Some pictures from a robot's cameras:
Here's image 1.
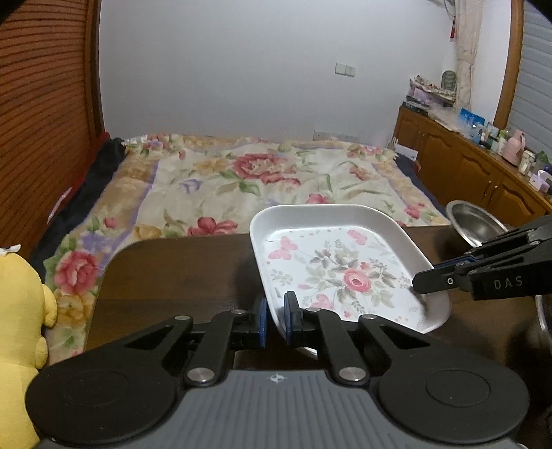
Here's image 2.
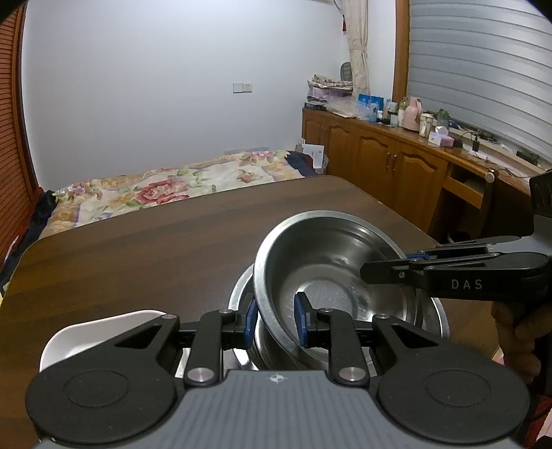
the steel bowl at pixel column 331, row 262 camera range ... 212 millimetres
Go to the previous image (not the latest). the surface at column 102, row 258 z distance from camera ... 474 millimetres
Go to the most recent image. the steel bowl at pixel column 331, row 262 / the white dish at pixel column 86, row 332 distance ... 223 millimetres
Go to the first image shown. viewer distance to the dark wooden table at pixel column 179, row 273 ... 206 millimetres
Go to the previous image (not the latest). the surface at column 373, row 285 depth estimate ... 197 millimetres
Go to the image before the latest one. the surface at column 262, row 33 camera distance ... 1294 millimetres
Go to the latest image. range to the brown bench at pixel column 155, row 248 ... 308 millimetres
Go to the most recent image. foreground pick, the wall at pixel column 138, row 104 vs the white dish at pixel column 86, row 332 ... the white dish
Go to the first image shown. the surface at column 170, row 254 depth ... 220 millimetres
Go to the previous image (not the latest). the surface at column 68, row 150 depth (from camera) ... 596 millimetres
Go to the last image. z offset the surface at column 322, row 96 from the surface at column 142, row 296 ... 1596 millimetres
